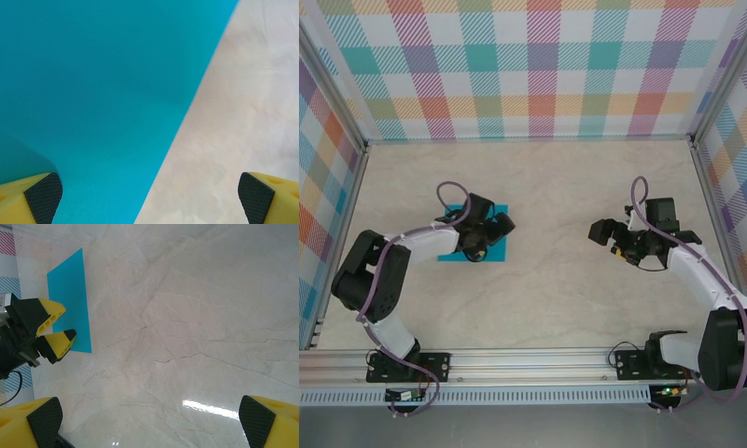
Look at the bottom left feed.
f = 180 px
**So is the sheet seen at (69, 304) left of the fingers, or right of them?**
left

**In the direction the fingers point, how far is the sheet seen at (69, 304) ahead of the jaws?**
roughly 316 mm

